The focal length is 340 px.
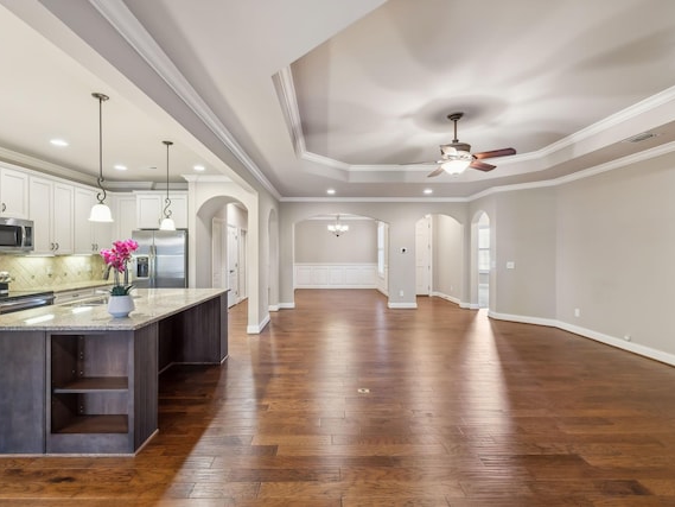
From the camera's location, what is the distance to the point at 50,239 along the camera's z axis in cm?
478

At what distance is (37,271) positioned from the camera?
4.86 meters

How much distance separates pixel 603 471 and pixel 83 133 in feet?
18.4

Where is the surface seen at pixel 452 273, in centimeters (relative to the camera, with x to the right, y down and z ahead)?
(302, 53, 910)

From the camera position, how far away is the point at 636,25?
2.46m

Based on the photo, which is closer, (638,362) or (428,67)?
(428,67)

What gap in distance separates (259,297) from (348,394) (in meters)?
2.87

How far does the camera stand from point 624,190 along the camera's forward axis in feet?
15.8

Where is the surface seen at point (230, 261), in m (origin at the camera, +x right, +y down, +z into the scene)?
(-2.56, 0.20, 8.03)

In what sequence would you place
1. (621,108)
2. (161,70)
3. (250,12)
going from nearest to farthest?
1. (250,12)
2. (161,70)
3. (621,108)

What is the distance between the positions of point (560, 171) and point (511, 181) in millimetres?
800

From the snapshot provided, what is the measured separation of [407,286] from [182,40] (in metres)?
6.85

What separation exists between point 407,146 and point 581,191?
2.99 m

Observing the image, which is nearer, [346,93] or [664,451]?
[664,451]

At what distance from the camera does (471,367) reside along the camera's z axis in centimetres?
404

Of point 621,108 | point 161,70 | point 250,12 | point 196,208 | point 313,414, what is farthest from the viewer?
point 196,208

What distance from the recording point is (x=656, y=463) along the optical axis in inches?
89.3

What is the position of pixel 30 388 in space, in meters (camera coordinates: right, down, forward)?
(-2.03, 0.89, 2.19)

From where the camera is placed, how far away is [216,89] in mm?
2624

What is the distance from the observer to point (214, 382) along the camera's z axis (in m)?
3.52

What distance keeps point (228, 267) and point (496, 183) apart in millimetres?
5884

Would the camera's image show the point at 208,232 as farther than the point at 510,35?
Yes

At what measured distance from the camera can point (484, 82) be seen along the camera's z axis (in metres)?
3.19
